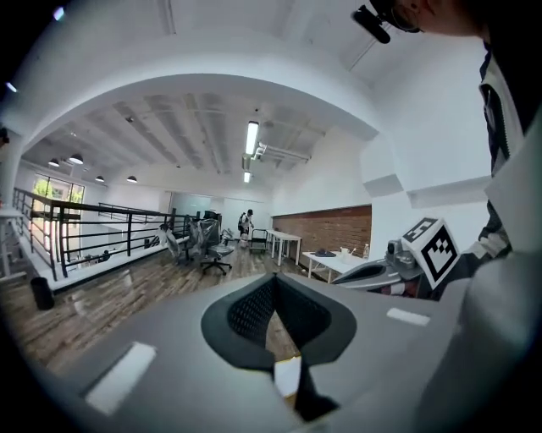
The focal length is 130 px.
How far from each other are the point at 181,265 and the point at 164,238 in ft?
2.118

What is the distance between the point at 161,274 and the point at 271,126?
3.286 metres

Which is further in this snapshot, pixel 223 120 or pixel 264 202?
pixel 264 202

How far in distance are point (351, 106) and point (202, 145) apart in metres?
4.401

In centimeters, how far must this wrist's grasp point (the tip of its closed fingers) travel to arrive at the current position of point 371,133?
165.8

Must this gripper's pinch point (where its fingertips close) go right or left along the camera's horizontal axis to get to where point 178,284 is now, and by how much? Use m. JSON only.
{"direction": "left", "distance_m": 1.412}

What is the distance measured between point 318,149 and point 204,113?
9.019ft

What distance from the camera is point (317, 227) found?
268.2cm

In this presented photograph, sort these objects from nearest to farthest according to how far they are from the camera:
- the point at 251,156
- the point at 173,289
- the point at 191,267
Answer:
the point at 173,289, the point at 191,267, the point at 251,156

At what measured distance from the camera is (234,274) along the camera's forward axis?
2294 millimetres

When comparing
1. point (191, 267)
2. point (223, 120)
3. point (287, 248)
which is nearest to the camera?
point (191, 267)

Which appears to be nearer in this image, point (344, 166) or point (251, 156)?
point (344, 166)

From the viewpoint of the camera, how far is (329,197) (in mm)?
2157

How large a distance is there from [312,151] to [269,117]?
4.235 ft

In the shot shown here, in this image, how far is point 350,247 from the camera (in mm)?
1720

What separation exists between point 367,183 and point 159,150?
241.94 inches

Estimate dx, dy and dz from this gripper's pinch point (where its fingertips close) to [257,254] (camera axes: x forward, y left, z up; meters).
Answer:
(3.964, 0.529, -1.361)

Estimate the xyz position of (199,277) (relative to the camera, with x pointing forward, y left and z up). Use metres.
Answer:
(1.872, 1.258, -1.143)

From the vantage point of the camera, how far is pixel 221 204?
5.066 meters

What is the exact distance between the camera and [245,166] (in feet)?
12.446

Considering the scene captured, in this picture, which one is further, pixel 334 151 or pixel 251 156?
pixel 251 156

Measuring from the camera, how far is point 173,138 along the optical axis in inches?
116.59

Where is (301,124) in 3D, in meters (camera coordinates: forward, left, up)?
(2.394, -0.603, 1.858)

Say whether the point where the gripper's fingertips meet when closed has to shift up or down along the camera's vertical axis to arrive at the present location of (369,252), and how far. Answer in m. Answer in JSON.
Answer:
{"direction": "down", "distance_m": 0.410}

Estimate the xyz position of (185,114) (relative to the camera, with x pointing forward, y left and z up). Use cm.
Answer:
(232.1, 216.2, 239.5)

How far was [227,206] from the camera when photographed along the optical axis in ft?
16.430

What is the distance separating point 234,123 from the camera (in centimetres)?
267.1
